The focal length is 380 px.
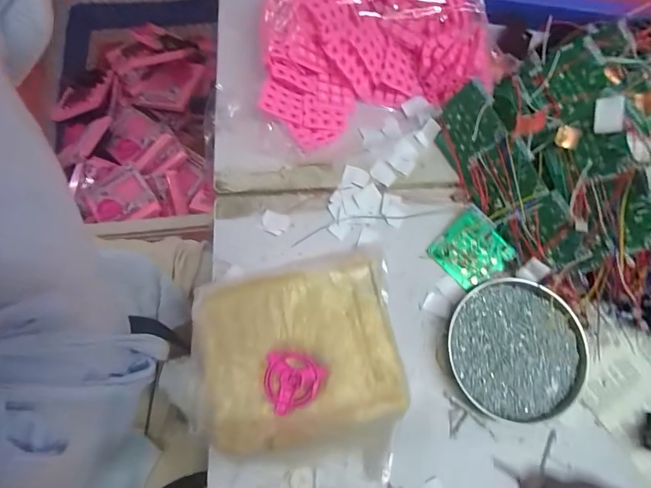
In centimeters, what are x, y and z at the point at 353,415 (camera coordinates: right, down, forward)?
(2.6, 15.4, 33.4)

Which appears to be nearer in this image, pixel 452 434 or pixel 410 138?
pixel 452 434

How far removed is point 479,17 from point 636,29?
173mm

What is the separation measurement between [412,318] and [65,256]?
0.306 meters

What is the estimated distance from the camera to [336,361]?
35.7 cm

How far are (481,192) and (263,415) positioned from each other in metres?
0.323

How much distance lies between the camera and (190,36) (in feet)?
4.072

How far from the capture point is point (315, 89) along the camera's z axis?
44.4cm

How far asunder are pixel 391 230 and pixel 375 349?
0.449 feet

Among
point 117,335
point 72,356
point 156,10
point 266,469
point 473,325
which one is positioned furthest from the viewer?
point 156,10

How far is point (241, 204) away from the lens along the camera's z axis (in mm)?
434

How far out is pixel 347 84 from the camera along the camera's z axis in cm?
44.0

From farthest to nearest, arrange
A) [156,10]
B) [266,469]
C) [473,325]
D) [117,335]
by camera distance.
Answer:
[156,10] → [473,325] → [266,469] → [117,335]

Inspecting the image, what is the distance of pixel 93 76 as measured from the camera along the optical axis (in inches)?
42.37

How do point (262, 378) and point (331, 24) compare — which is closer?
point (262, 378)

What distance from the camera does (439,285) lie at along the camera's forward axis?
399 mm

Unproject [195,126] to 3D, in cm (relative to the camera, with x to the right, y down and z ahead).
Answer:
(-34.9, -31.9, 105.0)

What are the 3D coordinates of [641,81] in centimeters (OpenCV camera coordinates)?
(32.2, -16.5, 37.0)

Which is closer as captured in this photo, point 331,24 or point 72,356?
point 72,356

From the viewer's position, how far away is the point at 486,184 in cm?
41.0

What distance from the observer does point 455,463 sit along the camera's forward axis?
347 mm

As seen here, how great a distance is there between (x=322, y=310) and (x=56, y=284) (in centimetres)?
21.2

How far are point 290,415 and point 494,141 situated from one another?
344mm
